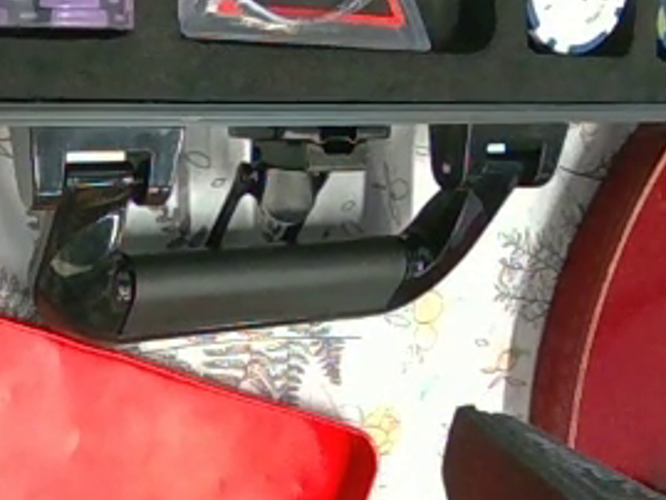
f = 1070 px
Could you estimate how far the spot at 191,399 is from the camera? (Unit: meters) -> 0.309
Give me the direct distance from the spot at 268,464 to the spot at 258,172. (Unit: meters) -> 0.102
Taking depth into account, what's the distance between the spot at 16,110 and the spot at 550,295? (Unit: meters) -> 0.231
